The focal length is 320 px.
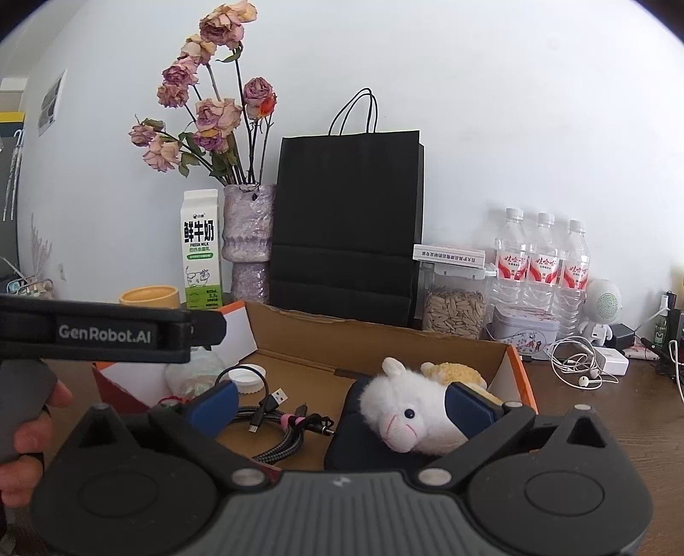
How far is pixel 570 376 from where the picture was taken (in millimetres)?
363

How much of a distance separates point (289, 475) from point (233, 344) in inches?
13.47

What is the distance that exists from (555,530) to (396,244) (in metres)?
0.465

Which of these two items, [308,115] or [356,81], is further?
[308,115]

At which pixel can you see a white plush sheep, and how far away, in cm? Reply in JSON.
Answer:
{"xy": [406, 410], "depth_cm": 19.2}

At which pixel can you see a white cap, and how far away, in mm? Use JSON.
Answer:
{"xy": [246, 378], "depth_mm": 316}

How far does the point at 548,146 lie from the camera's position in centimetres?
44.3

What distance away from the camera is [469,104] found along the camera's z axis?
473 mm

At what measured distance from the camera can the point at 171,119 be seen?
2.276 feet

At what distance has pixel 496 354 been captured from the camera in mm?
301

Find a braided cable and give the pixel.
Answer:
(278, 427)

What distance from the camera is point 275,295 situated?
58.0 centimetres

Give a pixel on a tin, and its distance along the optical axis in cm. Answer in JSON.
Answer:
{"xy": [524, 333], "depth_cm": 42.1}

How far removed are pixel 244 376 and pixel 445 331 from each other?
31.2cm

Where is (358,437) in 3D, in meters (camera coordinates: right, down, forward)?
(0.011, 0.094, 0.220)

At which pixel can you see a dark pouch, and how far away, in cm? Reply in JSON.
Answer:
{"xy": [355, 432], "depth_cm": 22.7}

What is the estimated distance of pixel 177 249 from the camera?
0.781 meters

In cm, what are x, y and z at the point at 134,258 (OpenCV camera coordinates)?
(-67.8, -16.5, 86.3)

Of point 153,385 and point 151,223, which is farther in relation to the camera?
point 151,223

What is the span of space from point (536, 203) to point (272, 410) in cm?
54.7

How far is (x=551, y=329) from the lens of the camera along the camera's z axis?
412mm

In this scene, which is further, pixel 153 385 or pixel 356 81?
pixel 356 81
